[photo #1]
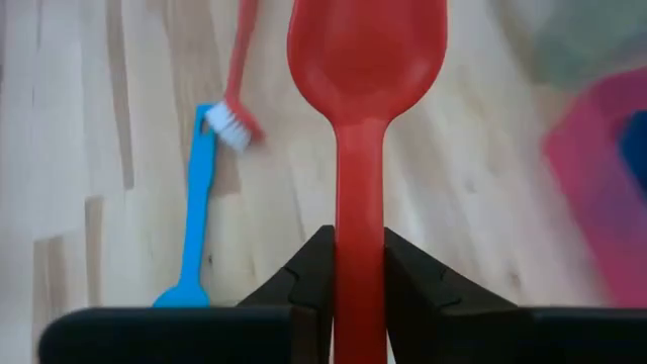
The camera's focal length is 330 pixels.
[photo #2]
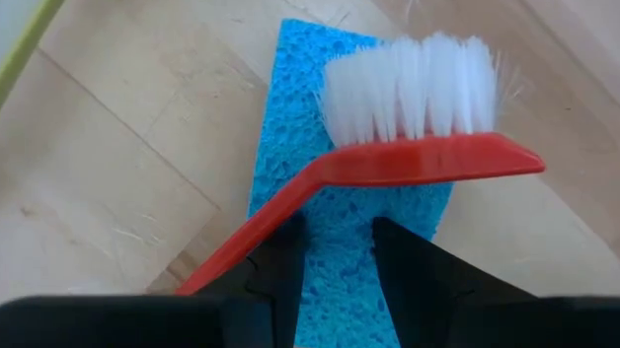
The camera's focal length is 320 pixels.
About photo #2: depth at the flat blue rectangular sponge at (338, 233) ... 11 cm
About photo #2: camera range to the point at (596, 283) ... 12 cm
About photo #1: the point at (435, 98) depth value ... 30 cm
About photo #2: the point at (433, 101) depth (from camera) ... 9 cm
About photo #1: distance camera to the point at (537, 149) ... 28 cm
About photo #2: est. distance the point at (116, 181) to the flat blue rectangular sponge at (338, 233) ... 8 cm
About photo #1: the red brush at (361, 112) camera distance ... 10 cm
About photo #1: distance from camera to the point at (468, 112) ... 29 cm
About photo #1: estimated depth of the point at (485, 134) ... 29 cm
